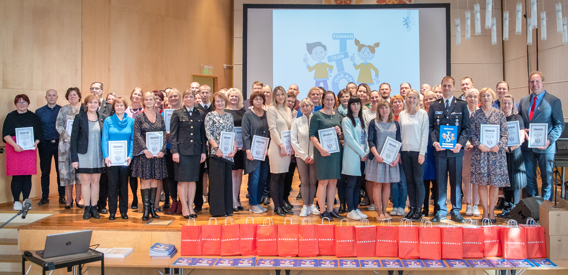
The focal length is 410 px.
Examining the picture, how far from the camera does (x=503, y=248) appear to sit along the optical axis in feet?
12.7

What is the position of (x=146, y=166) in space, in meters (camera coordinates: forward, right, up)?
(4.53, -1.53, -0.32)

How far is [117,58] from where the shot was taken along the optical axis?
7441mm

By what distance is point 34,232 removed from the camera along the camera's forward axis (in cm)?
436

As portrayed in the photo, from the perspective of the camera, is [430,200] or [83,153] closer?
[83,153]

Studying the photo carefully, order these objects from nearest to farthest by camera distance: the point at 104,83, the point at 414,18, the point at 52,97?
the point at 52,97 → the point at 104,83 → the point at 414,18

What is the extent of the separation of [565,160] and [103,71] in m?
7.07

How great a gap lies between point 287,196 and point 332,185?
83cm

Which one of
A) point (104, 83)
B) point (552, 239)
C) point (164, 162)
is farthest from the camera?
point (104, 83)

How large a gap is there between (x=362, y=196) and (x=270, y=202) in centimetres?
127

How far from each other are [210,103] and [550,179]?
421 cm

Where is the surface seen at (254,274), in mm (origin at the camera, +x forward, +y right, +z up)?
(4195, -299, -1405)

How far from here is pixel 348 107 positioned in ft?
14.8

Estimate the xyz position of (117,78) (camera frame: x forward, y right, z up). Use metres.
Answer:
(7.44, -3.03, 1.07)

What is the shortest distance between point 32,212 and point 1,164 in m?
1.20

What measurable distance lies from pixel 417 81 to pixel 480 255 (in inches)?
204

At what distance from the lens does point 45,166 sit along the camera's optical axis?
5547 millimetres

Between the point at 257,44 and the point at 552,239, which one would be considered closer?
the point at 552,239

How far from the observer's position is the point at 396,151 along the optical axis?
4398 millimetres

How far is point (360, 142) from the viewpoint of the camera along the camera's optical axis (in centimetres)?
457

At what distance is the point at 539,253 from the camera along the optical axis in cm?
391

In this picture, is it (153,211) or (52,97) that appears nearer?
(153,211)

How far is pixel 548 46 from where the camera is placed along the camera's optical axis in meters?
7.21
